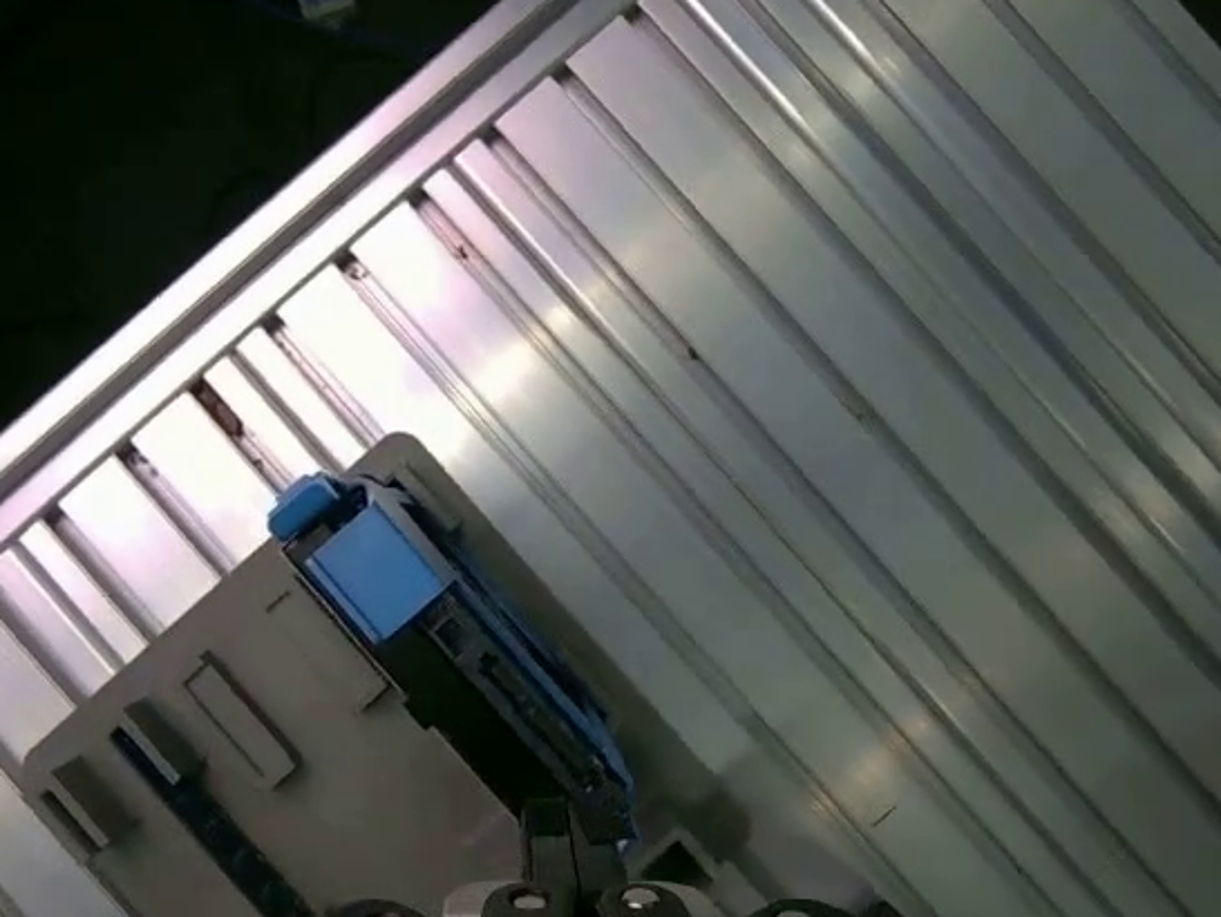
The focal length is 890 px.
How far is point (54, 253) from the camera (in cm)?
118.8
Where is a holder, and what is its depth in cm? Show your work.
Position in the image: (249, 732)
Edge pixels: (190, 673), (281, 781)
Apparent span = sqrt((281 - 190)^2 + (781 - 673)^2) = 141 px
Physical span ≈ 5.5 cm
Distance from the camera = focal length * physical span / apparent span = 890 * 5.5 / 141 = 34.7 cm
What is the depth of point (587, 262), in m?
0.37
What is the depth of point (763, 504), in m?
0.37
